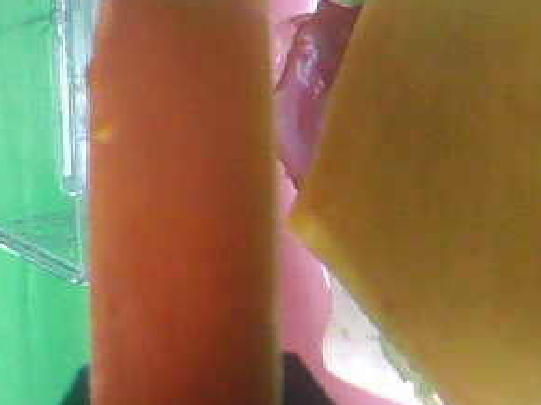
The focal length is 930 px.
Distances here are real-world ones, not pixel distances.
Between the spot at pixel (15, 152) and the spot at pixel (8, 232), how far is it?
63 mm
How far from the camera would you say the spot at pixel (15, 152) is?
403 mm
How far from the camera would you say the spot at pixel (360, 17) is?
195 mm
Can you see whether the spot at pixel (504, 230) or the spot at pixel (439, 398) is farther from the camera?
the spot at pixel (439, 398)
